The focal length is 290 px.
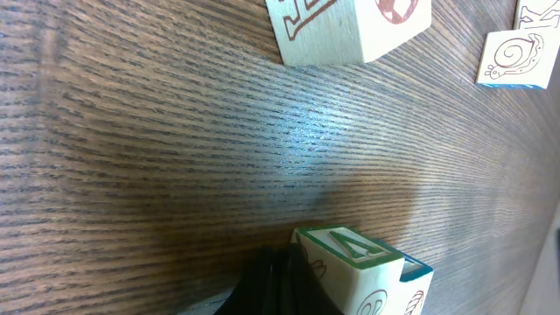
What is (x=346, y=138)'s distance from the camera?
111 mm

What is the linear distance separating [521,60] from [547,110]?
9.99 inches

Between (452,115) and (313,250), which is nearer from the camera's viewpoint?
(313,250)

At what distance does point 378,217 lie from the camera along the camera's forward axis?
0.140 metres

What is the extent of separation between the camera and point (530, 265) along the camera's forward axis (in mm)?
573

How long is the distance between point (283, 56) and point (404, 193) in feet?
0.355

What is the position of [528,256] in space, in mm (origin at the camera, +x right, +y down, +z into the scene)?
(463, 184, 524)

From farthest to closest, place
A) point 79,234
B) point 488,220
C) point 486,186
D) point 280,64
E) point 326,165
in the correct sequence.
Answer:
1. point 488,220
2. point 486,186
3. point 326,165
4. point 280,64
5. point 79,234

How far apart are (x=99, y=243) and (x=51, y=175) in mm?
19

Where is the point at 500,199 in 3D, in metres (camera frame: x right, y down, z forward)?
(0.228, 0.042, 0.291)

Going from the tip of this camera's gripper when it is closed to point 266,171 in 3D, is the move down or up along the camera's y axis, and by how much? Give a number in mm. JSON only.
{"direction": "up", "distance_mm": 30}

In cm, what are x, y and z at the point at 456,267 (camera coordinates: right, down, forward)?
(15.3, 9.5, 24.5)

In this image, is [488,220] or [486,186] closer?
[486,186]

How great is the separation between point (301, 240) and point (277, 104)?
0.047 metres

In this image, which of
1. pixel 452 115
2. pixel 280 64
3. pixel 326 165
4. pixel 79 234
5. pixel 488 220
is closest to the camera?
pixel 79 234

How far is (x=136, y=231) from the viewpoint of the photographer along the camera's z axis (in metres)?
0.069

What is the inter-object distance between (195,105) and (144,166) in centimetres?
1.9

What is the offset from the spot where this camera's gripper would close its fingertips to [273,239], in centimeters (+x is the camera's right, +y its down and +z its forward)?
(-0.2, -0.6, 0.3)

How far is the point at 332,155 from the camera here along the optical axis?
0.354ft

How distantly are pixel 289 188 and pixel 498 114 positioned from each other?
0.215 metres

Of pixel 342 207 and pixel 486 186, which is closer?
pixel 342 207

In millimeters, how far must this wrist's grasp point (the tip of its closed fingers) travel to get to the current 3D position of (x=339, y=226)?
31

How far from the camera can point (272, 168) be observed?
0.091 metres

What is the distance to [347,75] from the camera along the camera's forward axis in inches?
4.05

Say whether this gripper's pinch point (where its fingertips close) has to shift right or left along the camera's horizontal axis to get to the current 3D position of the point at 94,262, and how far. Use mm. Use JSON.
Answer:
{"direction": "left", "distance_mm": 42}

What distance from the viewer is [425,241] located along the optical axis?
7.33 inches

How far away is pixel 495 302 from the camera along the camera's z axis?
41.3 cm
